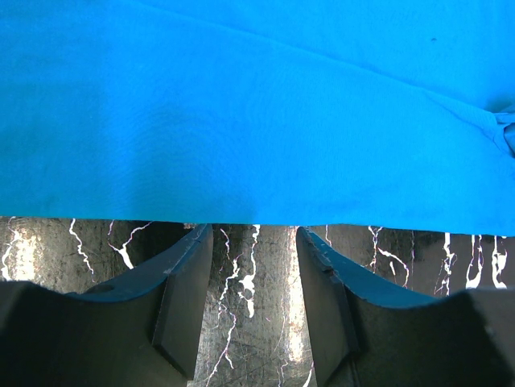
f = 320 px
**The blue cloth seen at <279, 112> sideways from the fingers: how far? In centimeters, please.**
1.5 cm to the right to line up with the blue cloth seen at <279, 112>.

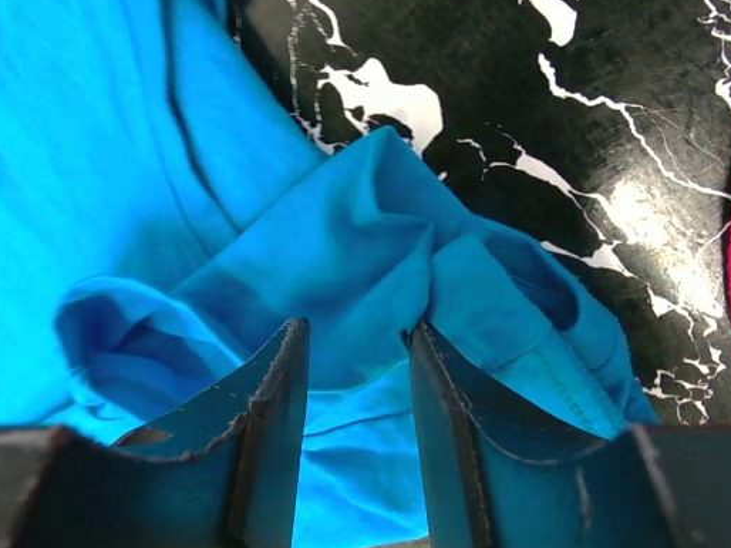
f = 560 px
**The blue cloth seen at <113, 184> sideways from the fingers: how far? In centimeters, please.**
9.1 cm to the left to line up with the blue cloth seen at <113, 184>.

